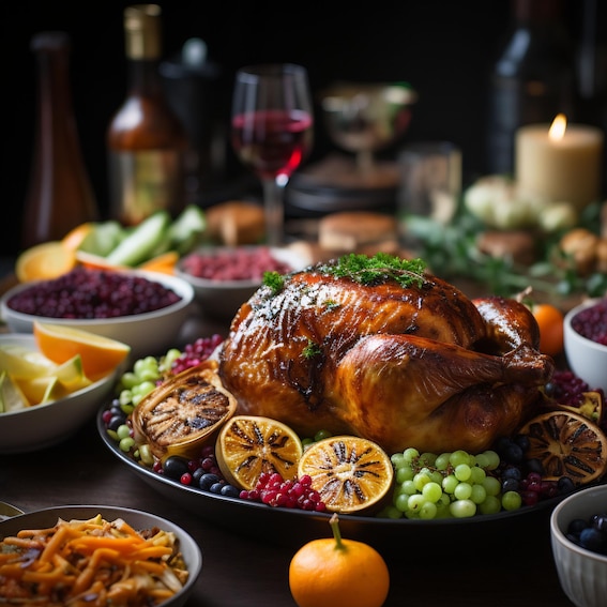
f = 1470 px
Depth of the spot at pixel (419,543) from the viewer in cm? A rough figure will do. About 114 cm
What is the direct line distance between the white bowl at (231,290) and the wine glass at (271,130) in cm? A rough figure will do. About 24 cm
From the camera's point of view, how much farther is the bowl of cranberries at (232,274) than the dark serving platter at (350,524) in cm? A rough figure will do. About 48 cm
Would you say the glass bottle at (56,151) sits under 400 cm away from the camera? Reply YES or NO. YES
the white bowl at (231,290) or the roast turkey nearer to camera The roast turkey
Nearer to camera: the spot at pixel (1,14), or the wine glass? The wine glass
What's the camera depth reading for the spot at pixel (24,6) in cm? A rough figure will do. About 210 cm
Need depth of the spot at pixel (303,388) from the camera. (Unit: cm) A rough figure will do. About 123 cm
